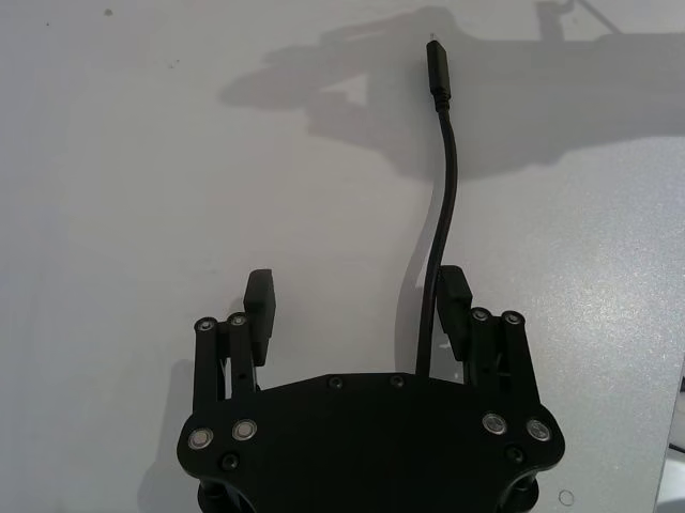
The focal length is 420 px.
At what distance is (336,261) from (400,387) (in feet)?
0.298

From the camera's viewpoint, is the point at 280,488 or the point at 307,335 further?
the point at 307,335

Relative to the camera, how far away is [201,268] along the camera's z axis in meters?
0.202

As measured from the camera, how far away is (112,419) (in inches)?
7.28

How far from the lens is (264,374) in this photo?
0.614 feet

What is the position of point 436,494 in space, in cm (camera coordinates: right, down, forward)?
(2.1, 5.2, 9.3)

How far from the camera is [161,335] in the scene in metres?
0.195

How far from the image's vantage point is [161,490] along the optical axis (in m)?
0.174

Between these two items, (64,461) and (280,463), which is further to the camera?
(64,461)

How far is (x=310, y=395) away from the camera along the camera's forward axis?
0.368 ft

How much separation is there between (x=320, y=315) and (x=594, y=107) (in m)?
0.166

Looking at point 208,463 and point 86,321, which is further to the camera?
point 86,321

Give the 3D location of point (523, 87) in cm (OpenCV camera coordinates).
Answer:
(9.1, -8.6, 20.8)

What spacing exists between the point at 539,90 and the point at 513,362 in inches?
5.64

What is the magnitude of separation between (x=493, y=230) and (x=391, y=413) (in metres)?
0.113

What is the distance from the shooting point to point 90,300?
0.202 meters

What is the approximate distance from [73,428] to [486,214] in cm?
20.8

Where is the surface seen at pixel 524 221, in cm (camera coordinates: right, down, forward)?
(8.3, -1.7, 19.0)

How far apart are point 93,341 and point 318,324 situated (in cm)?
10.6

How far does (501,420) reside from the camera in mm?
107

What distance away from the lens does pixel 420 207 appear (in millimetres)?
199
